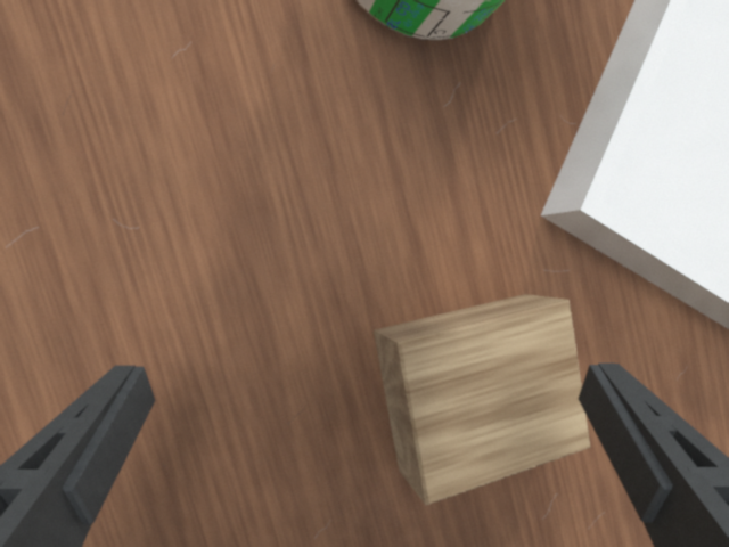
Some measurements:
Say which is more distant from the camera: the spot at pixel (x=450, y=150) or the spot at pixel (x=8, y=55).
The spot at pixel (x=450, y=150)

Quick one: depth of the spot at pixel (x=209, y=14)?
14.1 cm

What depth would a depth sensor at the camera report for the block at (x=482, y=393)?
14.1 cm

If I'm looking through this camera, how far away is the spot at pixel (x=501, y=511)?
17.3 cm

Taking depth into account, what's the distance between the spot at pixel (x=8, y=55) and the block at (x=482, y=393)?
16.6 cm

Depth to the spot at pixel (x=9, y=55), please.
12.7 cm

